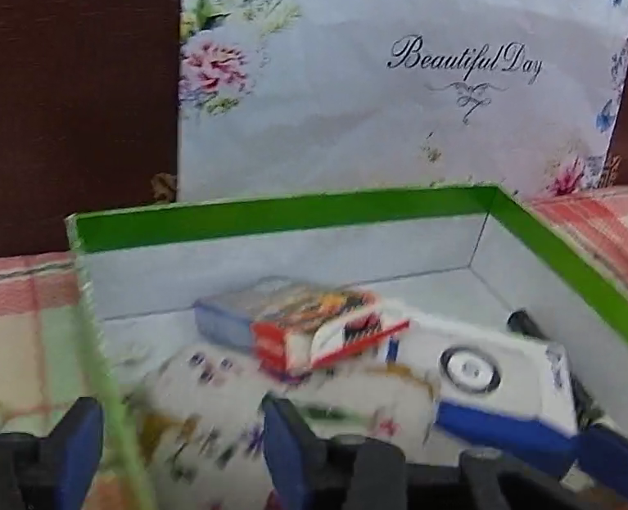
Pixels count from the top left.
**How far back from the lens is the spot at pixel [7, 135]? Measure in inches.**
13.0

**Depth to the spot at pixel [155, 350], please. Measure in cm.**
30.9

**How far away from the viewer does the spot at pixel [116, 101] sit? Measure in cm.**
35.2

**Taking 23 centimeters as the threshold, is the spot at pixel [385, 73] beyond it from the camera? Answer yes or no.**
yes

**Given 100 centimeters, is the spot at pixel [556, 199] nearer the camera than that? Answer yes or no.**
yes

